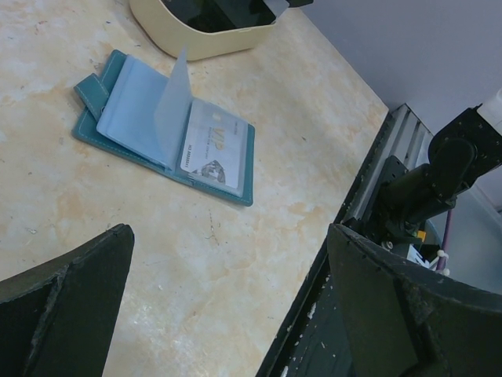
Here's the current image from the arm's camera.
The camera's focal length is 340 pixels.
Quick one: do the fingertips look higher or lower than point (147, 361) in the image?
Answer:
Higher
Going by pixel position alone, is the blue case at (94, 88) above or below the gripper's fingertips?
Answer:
Above
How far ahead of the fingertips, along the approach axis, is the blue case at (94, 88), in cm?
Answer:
About 14.7cm
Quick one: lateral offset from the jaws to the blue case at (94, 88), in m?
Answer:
Left 0.104m
